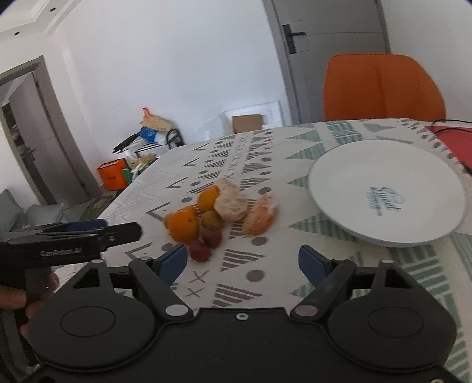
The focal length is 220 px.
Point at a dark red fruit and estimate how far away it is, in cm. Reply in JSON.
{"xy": [199, 250], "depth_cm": 23.7}
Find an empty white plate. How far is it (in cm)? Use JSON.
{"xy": [369, 177], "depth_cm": 26.9}
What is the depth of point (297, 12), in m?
1.119
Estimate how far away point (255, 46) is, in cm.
135.3
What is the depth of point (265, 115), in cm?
165.0
